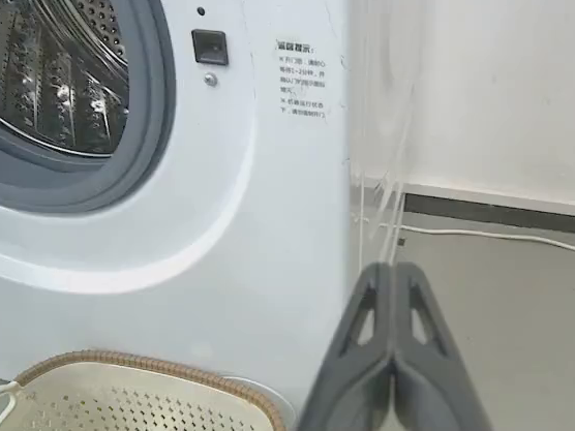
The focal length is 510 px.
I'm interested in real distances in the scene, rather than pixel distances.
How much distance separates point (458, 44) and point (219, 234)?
55.5 centimetres

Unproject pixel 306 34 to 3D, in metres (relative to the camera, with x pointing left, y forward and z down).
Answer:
(-0.012, 0.307, -0.107)

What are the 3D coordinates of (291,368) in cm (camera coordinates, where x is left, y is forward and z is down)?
(-0.3, 50.1, 15.1)

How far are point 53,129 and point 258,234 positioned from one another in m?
0.323

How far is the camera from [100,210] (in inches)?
19.22

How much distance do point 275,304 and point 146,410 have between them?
0.247 m

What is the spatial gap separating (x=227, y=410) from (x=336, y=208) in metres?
0.286

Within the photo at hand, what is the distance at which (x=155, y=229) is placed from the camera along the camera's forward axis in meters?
0.473

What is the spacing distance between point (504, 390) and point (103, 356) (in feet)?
1.654

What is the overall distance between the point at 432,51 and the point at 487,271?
38.0 centimetres

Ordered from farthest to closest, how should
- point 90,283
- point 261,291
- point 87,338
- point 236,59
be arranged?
point 87,338 → point 90,283 → point 261,291 → point 236,59

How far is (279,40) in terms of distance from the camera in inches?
12.40

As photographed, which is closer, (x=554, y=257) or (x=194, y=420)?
(x=194, y=420)

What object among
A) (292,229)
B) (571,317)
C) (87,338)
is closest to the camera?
(292,229)

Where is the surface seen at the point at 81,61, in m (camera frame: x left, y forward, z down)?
(0.237, 0.653, -0.180)

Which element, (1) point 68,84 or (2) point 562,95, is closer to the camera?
(1) point 68,84

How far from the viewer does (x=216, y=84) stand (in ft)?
1.209

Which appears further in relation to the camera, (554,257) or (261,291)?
(554,257)

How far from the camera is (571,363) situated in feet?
2.198

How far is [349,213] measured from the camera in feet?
1.222

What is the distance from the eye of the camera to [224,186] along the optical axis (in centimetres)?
41.5

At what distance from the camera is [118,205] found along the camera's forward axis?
47.5 cm

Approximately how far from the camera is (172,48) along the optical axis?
0.371 metres
